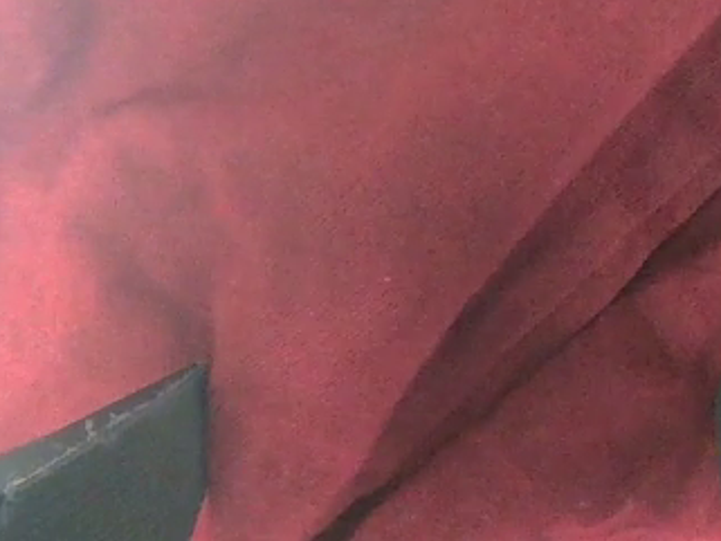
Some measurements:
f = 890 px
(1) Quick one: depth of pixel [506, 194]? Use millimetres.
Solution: 122 mm.
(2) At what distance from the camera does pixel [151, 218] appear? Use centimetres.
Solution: Close to 13.7 cm.
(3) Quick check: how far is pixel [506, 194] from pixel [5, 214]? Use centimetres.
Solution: About 7.6 cm, straight-line.
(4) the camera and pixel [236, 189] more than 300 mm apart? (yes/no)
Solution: No.
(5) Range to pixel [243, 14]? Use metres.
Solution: 0.124 m from the camera.
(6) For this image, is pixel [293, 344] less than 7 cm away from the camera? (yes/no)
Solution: No.
